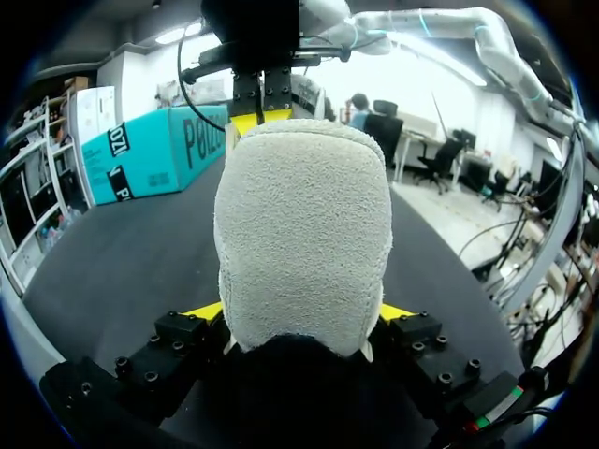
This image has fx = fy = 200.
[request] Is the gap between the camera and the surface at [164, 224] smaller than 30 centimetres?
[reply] Yes
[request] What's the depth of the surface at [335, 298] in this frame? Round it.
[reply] Approximately 6 centimetres
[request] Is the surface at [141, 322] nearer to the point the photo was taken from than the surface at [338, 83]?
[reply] Yes
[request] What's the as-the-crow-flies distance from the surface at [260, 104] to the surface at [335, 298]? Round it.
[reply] Approximately 15 centimetres
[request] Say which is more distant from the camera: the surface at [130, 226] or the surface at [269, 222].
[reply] The surface at [130, 226]
